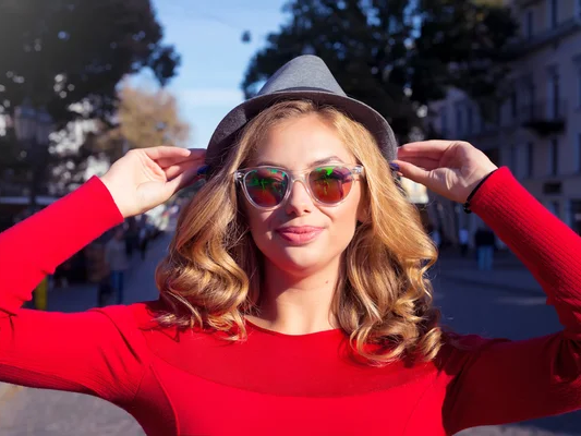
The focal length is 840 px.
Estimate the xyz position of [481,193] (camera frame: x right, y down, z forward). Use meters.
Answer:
(0.50, -0.06, 2.21)

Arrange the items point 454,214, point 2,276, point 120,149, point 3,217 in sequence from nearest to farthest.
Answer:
point 2,276
point 3,217
point 120,149
point 454,214

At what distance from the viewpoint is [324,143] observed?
2326mm

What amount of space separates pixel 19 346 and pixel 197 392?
0.47m

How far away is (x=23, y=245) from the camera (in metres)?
2.14

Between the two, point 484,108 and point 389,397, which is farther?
point 484,108

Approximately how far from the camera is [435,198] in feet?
10.8

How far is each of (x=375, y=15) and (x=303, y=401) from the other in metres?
36.6

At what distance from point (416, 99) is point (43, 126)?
78.1ft

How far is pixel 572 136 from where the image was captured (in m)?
37.6

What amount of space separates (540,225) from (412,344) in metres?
0.47

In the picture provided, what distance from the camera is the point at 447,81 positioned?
3714 centimetres

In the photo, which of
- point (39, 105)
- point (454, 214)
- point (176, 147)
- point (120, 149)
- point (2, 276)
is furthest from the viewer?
point (454, 214)

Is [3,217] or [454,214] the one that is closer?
[3,217]

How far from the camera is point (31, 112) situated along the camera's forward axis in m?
17.8

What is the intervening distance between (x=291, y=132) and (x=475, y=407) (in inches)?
34.8

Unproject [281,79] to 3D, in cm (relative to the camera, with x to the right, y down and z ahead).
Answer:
(-3, -41, 245)

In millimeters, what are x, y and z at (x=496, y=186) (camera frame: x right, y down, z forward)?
(539, -81, 2189)

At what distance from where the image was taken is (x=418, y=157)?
251 centimetres

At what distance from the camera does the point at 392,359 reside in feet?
7.34

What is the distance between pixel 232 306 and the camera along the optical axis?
7.63 feet

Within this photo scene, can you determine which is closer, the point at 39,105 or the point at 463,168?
the point at 463,168

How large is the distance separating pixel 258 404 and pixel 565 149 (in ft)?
127
